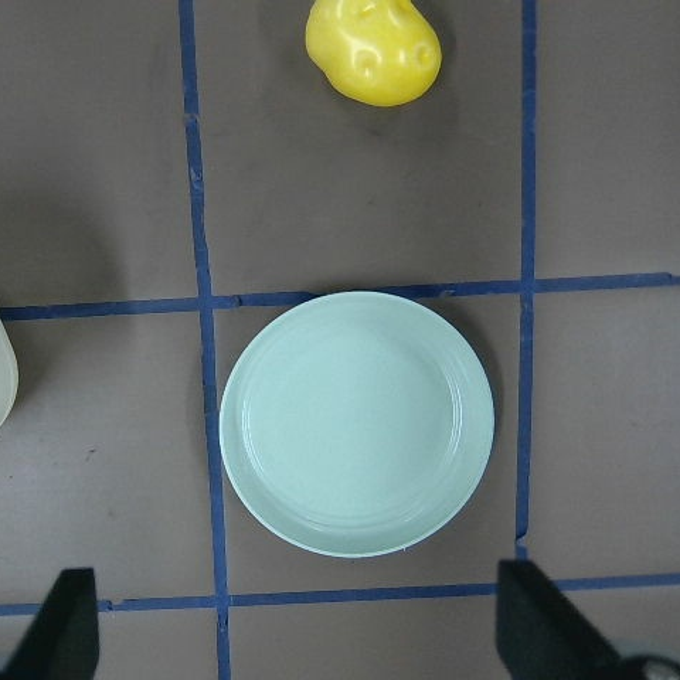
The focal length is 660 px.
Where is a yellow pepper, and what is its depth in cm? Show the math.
Position in the image: (377, 50)
Endpoints: (308, 53), (441, 53)
Size in the image = 441 − 308 = 133 px
Actual size ≈ 8.7 cm
Distance = focal length × actual size / size in the image = 660 × 8.7 / 133 = 43.2 cm
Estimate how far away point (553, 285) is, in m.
0.489
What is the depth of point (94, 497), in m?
0.518
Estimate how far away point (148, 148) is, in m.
0.475
